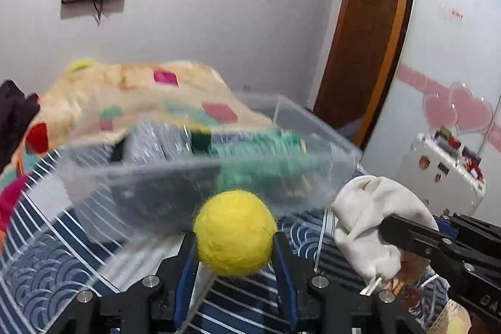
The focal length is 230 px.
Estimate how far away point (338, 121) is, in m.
2.03
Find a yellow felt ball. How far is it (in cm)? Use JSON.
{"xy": [235, 227], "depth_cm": 11.0}
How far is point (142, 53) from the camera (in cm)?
122.6
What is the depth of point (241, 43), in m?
1.53
